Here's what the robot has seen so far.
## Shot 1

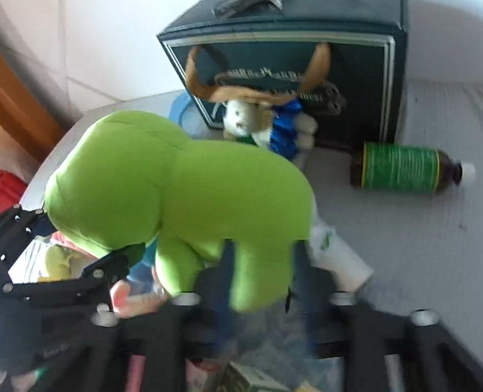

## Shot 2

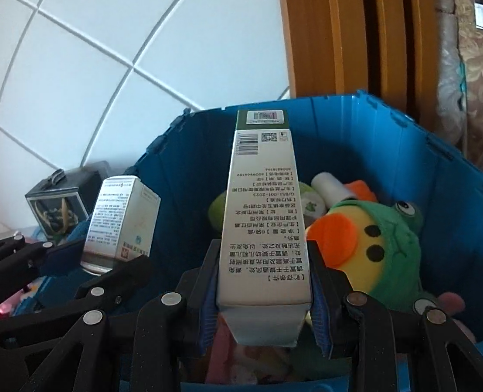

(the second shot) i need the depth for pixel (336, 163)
About 59.5 cm.
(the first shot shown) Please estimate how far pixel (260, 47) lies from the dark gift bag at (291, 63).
About 3.3 cm.
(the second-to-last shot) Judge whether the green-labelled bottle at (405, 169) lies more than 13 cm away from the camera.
Yes.
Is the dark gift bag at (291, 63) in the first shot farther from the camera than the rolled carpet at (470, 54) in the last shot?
No.
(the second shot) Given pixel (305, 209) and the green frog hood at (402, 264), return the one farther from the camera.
Pixel (305, 209).
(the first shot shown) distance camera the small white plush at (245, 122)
About 29.1 cm.
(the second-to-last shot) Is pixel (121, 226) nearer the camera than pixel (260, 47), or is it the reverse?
Pixel (121, 226).
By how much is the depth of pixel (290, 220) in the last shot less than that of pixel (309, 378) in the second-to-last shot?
9.0 cm.
